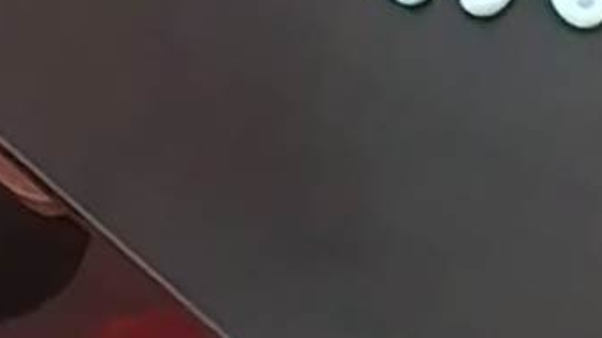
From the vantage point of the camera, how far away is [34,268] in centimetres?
100.9

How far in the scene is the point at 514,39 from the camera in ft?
1.242

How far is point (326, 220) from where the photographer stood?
1.205 feet

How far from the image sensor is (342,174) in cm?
37.4

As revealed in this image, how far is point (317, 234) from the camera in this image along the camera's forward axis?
365mm

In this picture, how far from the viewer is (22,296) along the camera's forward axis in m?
1.015

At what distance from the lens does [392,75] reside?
381 mm
